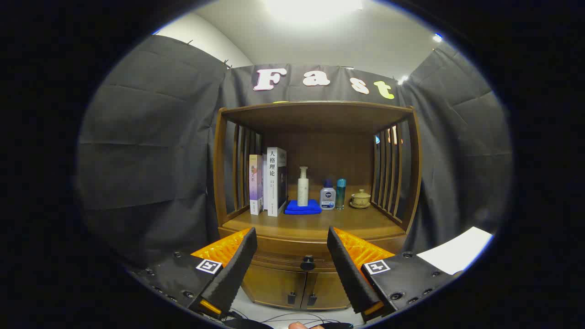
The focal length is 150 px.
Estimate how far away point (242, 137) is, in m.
0.504
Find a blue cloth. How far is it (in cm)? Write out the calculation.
Position in the image: (293, 209)
Opposite edges: (286, 207), (319, 206)
Apparent span = √((319 - 286)² + (207 - 206)²) = 33 px
Physical span ≈ 12.8 cm
Depth = focal length · physical span / apparent span = 150 · 12.8 / 33 = 58.2 cm
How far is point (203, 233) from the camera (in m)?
0.771
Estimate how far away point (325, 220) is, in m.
0.481
